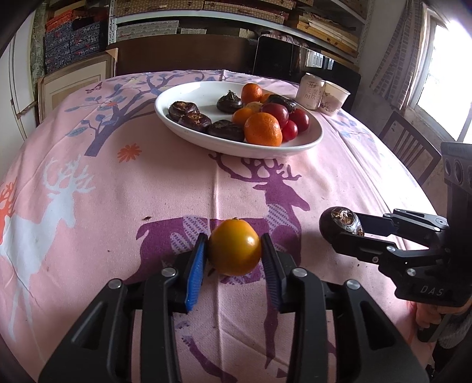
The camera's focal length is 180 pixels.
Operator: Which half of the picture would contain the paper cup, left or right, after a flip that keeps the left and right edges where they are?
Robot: right
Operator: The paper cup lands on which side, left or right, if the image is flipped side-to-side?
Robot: left
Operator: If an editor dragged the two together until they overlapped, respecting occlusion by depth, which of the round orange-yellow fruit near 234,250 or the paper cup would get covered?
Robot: the paper cup
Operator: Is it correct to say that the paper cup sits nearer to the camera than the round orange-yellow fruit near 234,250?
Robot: no
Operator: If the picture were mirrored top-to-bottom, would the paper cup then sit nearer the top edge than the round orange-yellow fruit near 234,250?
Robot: no
